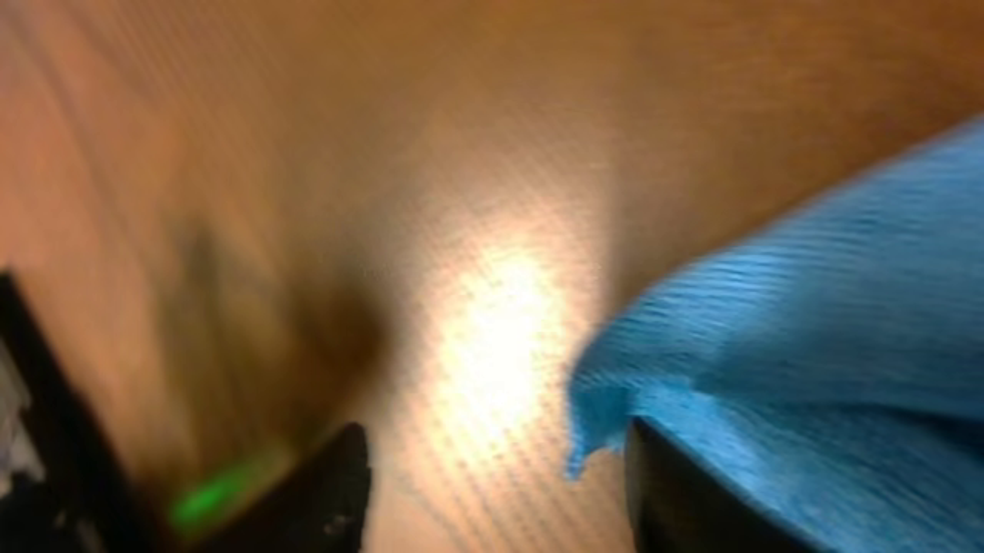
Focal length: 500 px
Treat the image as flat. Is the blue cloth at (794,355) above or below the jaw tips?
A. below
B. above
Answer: B
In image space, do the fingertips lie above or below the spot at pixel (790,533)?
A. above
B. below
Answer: A
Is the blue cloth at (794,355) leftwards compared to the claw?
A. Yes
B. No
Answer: B
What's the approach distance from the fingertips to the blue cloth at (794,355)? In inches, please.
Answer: 0.5 inches
